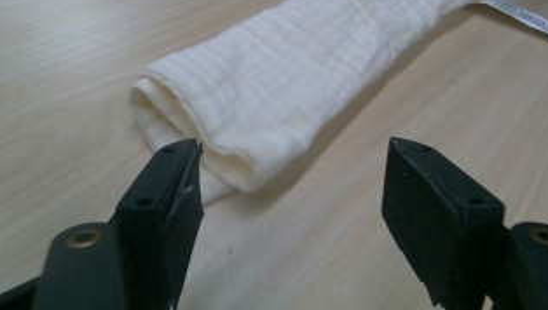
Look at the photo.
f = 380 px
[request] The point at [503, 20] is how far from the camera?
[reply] Roughly 0.293 meters
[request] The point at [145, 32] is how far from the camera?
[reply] Roughly 0.212 meters
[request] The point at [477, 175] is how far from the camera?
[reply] Roughly 0.196 meters
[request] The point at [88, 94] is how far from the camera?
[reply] Roughly 0.180 meters
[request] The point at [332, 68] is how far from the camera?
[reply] Roughly 0.191 meters
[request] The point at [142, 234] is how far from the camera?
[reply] Roughly 0.069 meters
